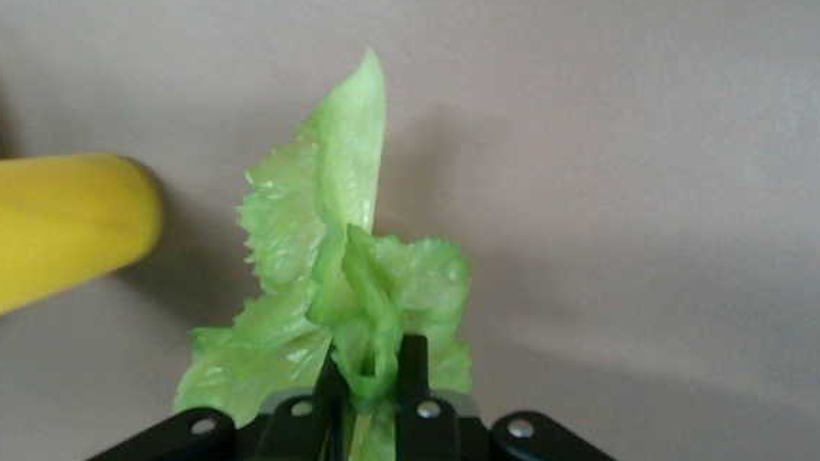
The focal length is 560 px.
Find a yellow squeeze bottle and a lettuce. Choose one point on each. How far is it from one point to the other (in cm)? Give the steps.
Yellow squeeze bottle: pixel (47, 224), depth ≈ 16.9 cm
Lettuce: pixel (344, 287), depth ≈ 14.4 cm
Offset in the image plane ≈ 9.6 cm
Depth offset = 16.9 - 14.4 = 2.5 cm
Distance = sqrt(offset in the image plane^2 + depth offset^2) = sqrt(9.6^2 + 2.5^2) = 9.9 cm
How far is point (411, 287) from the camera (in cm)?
15.3
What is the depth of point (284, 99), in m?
0.205
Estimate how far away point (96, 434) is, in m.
0.228
